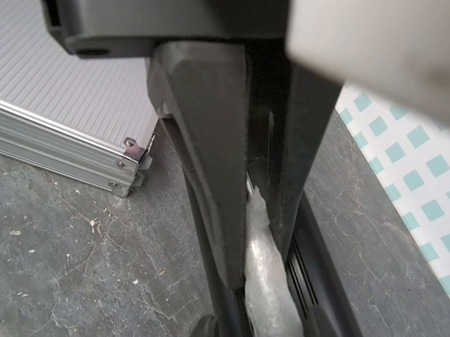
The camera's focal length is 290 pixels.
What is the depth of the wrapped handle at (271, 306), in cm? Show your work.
Physical span ≈ 1.6 cm
Endpoints: (247, 311), (294, 302)
Span in pixels = √((294 - 247)² + (311 - 302)²) = 48 px
Depth = focal length × physical span / span in pixels = 290 × 1.6 / 48 = 9.7 cm
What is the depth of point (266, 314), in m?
0.094
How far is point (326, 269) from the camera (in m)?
0.122
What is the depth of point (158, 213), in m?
0.307
